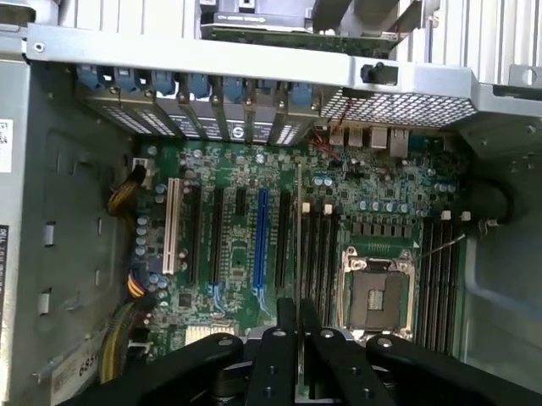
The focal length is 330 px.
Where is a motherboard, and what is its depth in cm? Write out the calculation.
Pixel: (223, 206)
Edge pixels: (133, 248), (421, 244)
Span in pixels = √((421 − 133)² + (248 − 244)²) = 288 px
Physical span ≈ 27.4 cm
Distance from the camera = focal length × physical span / span in pixels = 330 × 27.4 / 288 = 31.4 cm
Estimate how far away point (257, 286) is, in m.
0.308
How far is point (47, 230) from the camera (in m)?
0.184
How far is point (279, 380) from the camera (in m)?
0.080
